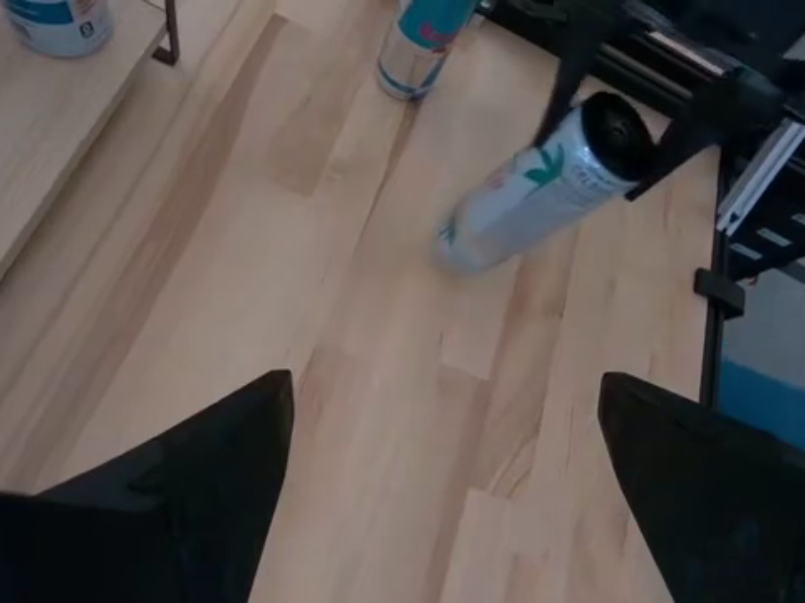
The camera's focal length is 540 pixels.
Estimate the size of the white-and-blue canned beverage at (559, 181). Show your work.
True size ≈ 16.9 cm
Edge pixels: (450, 267), (640, 119)
Size in the image = √((640 − 450)² + (267 − 119)²) = 241 px
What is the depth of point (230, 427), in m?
0.074
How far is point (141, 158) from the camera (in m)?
0.388
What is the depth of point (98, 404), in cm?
33.5
